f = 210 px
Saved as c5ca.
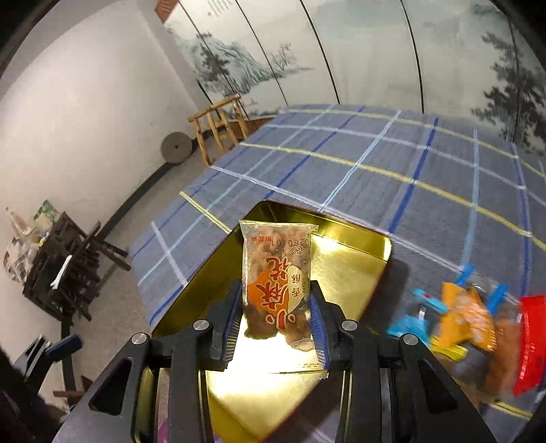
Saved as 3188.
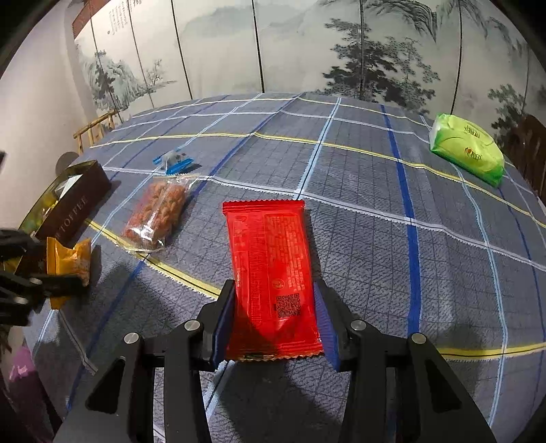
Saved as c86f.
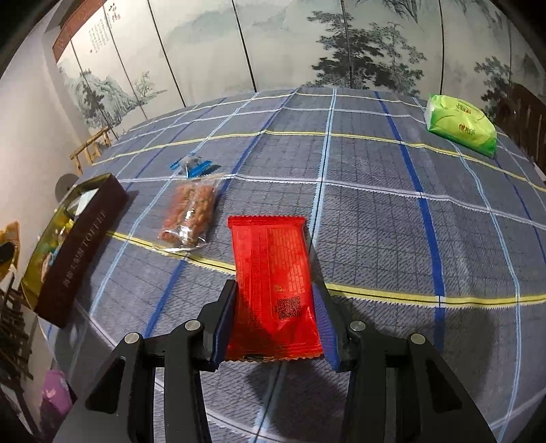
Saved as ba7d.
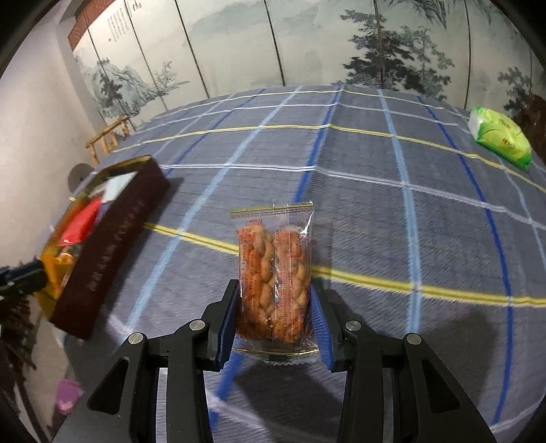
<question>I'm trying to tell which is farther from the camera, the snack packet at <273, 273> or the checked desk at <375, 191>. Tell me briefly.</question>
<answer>the checked desk</answer>
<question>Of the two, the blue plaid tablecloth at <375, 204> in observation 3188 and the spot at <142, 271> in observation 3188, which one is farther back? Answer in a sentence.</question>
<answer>The blue plaid tablecloth at <375, 204> in observation 3188 lies farther out.</answer>
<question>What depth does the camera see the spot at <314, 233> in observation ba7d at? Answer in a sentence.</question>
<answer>It's 16.2 cm away.</answer>
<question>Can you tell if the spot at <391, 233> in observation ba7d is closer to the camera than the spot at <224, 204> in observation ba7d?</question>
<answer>Yes.</answer>
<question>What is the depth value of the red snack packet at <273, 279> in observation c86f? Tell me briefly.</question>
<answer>Close to 11.7 cm.</answer>
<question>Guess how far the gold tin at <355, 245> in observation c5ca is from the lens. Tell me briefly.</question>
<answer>22.1 cm, roughly.</answer>
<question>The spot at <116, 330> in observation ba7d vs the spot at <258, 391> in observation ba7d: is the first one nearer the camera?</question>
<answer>No.</answer>
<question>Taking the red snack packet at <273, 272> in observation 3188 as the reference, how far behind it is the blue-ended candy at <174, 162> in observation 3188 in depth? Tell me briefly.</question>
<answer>by 11.2 cm</answer>
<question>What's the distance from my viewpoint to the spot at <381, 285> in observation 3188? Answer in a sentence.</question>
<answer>It's about 12.4 cm away.</answer>
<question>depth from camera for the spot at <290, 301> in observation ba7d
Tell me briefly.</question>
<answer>About 10.9 cm.</answer>
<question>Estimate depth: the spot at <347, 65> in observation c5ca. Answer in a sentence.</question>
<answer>It's roughly 77.7 cm from the lens.</answer>
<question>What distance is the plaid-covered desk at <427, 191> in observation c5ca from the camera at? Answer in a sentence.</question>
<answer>The depth is 23.7 cm.</answer>
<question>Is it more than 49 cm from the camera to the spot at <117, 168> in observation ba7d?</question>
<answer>No.</answer>
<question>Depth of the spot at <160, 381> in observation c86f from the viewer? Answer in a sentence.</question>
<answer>That's 10.5 cm.</answer>
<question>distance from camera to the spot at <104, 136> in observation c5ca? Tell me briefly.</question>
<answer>Roughly 189.7 cm from the viewpoint.</answer>
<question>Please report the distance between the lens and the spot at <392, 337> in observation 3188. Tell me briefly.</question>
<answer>Depth: 6.7 cm.</answer>
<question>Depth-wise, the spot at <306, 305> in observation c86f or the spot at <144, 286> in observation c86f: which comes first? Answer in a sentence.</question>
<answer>Pretty sure it's the spot at <306, 305> in observation c86f.</answer>
